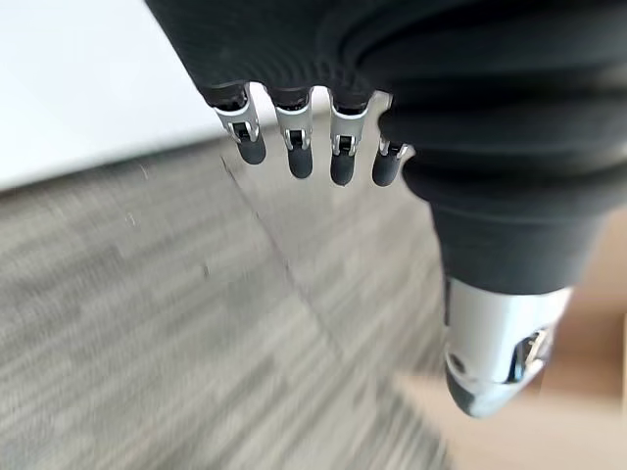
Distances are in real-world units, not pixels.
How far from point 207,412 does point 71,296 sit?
1.001 ft

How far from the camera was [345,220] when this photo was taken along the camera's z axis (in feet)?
3.028

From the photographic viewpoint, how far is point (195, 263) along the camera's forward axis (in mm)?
608

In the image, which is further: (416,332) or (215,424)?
(416,332)

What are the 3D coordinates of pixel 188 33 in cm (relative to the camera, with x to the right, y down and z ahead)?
(-2.9, -4.9, 6.9)

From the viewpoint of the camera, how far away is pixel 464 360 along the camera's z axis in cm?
7.9

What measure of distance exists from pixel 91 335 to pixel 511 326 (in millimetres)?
590

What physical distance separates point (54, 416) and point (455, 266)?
1.967 feet

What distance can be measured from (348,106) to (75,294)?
0.542 metres

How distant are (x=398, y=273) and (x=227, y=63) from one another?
3.370ft

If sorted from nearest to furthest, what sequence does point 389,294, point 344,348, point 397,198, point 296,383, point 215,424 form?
point 215,424
point 296,383
point 344,348
point 389,294
point 397,198

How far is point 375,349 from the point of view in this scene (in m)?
0.911

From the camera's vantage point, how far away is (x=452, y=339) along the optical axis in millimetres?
83

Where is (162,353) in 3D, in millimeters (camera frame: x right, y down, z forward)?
(-278, 180, 542)

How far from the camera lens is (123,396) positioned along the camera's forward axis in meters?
0.496

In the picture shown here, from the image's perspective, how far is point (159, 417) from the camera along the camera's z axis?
52.1 cm

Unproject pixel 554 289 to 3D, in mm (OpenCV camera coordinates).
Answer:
(46, 7, 60)

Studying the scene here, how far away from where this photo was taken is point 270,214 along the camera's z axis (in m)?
0.748

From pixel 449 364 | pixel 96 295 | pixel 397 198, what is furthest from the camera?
pixel 397 198

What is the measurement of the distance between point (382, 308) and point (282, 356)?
0.393m

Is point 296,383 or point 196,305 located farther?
point 296,383

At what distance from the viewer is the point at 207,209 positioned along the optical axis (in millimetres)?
645

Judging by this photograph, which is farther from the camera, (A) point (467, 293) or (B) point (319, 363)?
(B) point (319, 363)
